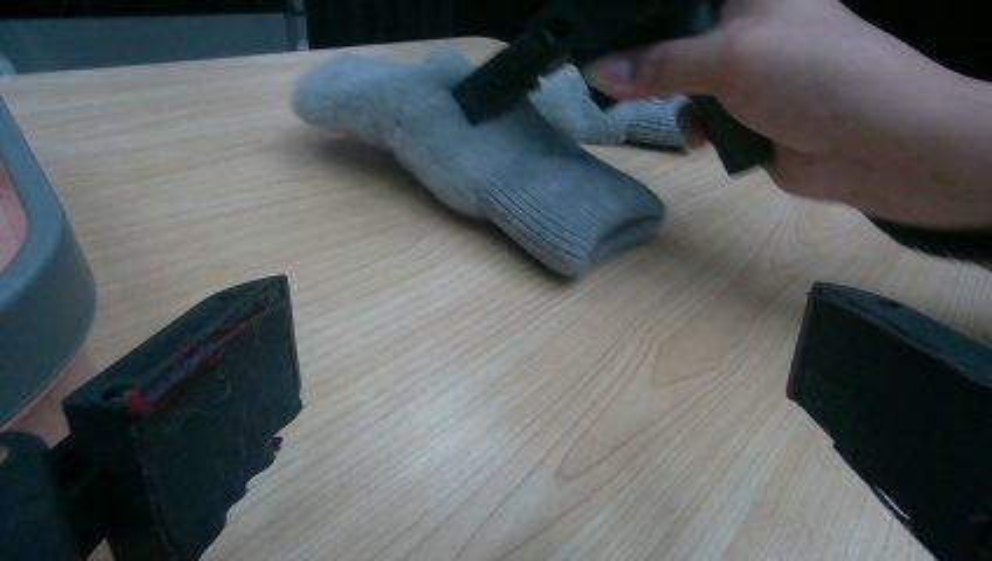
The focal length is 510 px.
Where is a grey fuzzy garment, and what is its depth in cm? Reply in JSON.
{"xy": [504, 169], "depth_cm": 25.6}
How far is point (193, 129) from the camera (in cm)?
33.4
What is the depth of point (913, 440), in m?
0.069
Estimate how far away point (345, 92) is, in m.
0.275
